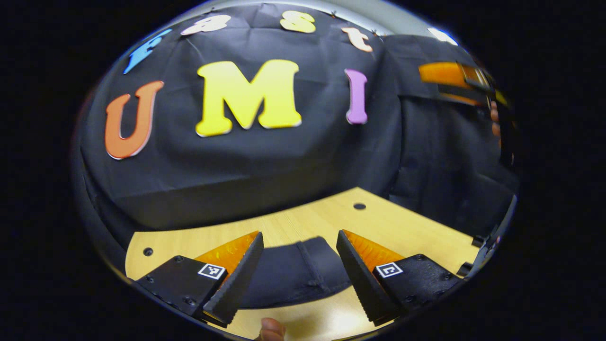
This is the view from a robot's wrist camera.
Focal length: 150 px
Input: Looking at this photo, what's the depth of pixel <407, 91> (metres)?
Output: Close to 0.641 m.
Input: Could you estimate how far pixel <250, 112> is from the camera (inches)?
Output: Approximately 16.0 in.
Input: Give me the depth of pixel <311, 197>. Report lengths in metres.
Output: Roughly 0.623 m from the viewpoint.
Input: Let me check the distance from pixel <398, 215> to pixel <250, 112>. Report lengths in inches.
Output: Around 24.0 in, point to point.
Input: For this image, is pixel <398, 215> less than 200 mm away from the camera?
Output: No
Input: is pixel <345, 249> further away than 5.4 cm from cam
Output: Yes
